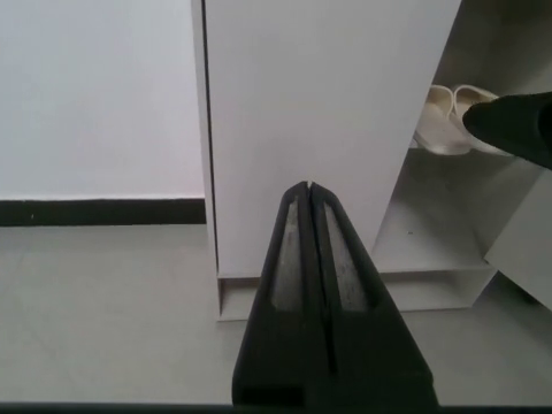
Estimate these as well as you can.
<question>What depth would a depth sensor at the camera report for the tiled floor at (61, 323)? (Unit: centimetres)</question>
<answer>65 cm.</answer>
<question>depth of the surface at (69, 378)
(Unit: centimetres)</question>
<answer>58 cm.</answer>
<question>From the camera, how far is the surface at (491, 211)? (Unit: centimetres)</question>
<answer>64 cm.</answer>
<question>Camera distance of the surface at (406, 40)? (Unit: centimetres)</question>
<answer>35 cm.</answer>
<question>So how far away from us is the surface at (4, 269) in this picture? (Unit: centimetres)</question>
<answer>72 cm.</answer>
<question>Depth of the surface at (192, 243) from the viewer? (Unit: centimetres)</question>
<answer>80 cm.</answer>
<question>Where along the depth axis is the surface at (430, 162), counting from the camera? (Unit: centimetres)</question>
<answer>83 cm.</answer>
